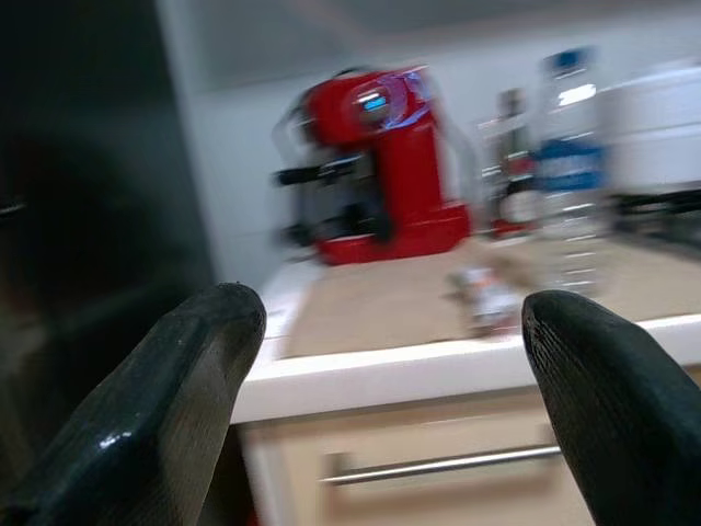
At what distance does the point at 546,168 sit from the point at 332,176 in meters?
0.391

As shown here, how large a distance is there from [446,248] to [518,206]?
177 millimetres

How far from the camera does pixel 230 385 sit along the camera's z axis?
8.6cm

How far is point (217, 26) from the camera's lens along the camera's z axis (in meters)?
0.832

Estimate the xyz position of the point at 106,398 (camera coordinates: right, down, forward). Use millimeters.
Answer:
(-33, 18, 60)

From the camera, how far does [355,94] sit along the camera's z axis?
648mm

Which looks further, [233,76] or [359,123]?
[233,76]

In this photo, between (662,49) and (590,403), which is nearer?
(590,403)

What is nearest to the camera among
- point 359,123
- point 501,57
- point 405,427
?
point 405,427

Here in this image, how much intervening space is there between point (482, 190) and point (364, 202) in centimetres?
21.5

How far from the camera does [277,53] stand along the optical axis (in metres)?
0.841

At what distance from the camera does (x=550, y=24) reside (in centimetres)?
83.9

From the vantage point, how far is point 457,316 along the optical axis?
1.321 feet

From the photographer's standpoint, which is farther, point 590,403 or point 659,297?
point 659,297

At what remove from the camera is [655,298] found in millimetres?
378

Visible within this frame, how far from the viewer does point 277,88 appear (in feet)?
2.795

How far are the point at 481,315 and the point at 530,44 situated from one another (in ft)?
2.358

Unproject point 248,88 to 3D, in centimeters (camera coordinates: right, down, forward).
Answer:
(-20.1, -33.4, 85.2)

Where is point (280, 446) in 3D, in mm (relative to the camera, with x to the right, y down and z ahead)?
(-59, 150, 364)

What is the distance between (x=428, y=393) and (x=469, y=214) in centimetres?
42.6

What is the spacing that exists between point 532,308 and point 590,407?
2.7 cm

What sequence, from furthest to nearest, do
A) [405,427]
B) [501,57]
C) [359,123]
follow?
[501,57] → [359,123] → [405,427]

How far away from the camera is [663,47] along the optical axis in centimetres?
85.4
